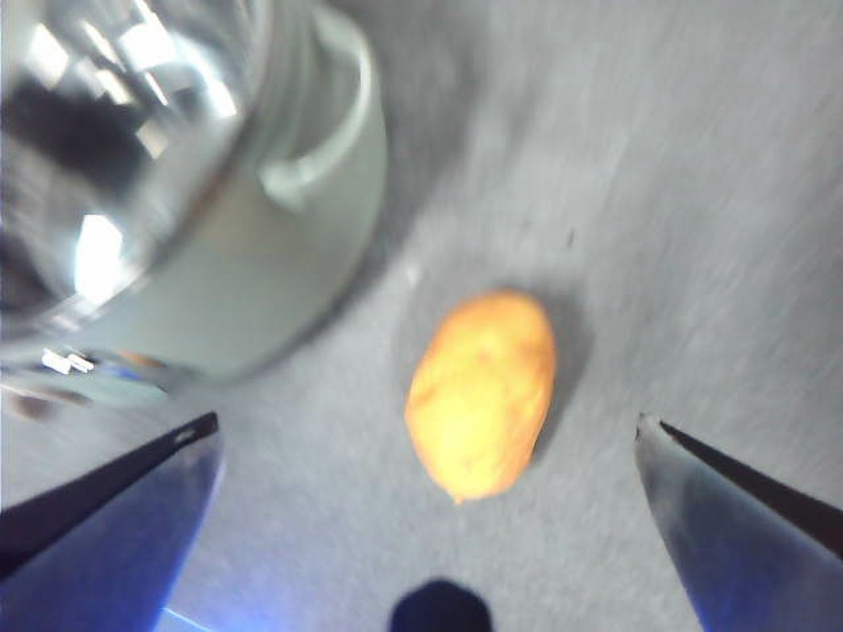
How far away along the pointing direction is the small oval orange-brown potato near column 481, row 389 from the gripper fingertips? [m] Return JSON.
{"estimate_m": 0.103}
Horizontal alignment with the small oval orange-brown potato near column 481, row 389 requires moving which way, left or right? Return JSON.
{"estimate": "right"}
